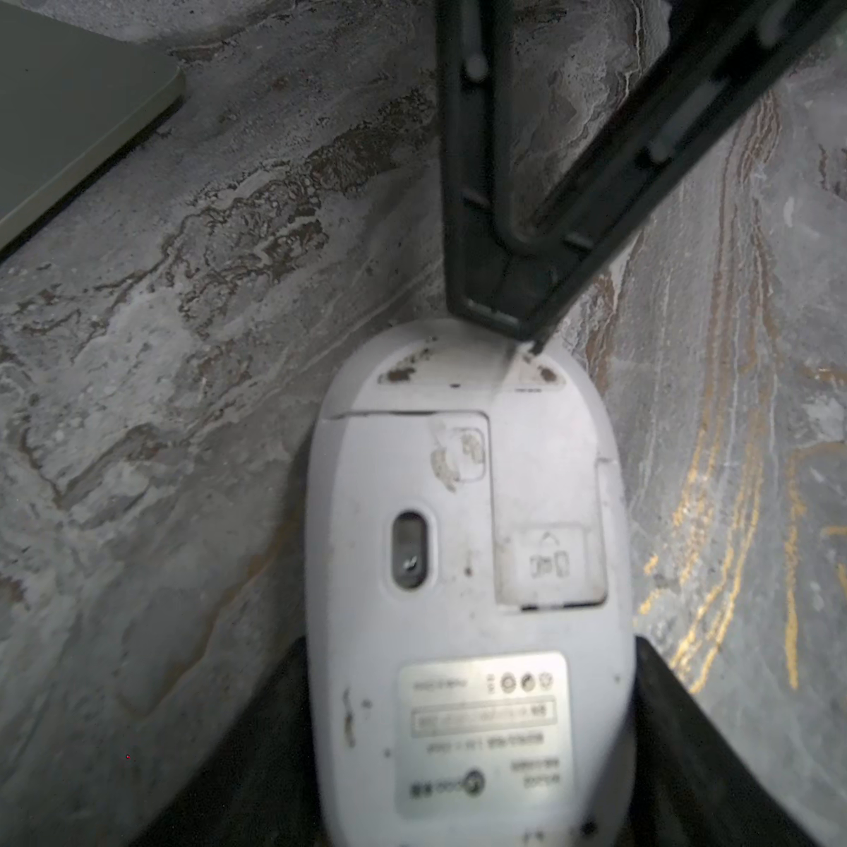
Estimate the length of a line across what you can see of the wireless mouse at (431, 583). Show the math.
True span ~ 5.3 cm
Edge pixels: (305, 585), (628, 580)
Apparent span = sqrt((628 - 305)**2 + (585 - 580)**2) = 323 px
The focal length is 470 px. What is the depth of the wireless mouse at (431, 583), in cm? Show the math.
Depth = focal length * true span / apparent span = 470 * 5.3 / 323 = 7.7 cm
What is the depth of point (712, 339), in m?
0.138
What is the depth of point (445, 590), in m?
0.076
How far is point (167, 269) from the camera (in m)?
0.143
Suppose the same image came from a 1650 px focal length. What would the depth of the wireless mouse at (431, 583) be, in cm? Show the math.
Depth = focal length * true span / apparent span = 1650 * 5.3 / 323 = 27.1 cm
